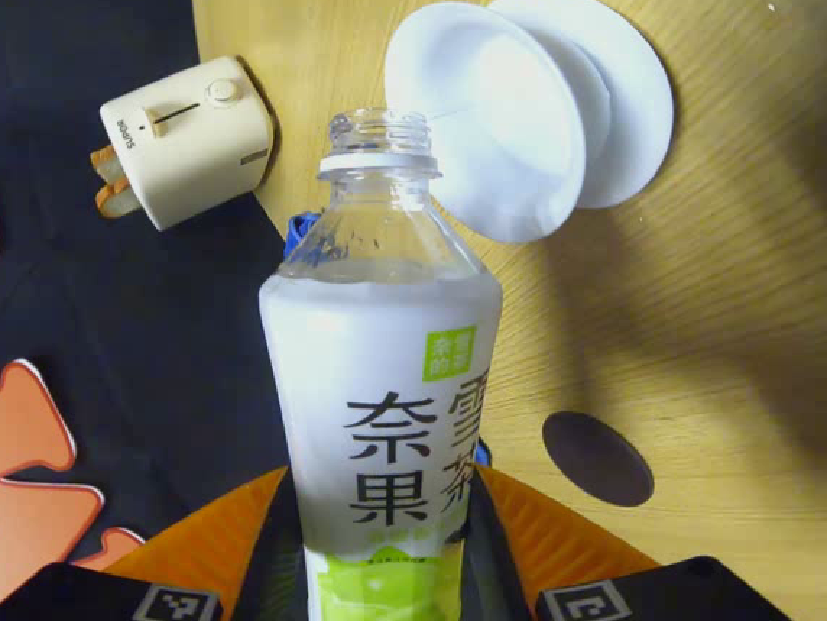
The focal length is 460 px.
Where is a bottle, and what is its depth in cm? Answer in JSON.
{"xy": [379, 297], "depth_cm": 8.6}
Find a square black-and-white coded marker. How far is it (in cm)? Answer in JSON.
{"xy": [584, 604], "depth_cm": 5.7}
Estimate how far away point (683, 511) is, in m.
0.173
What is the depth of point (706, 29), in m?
0.072
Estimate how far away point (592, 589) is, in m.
0.061
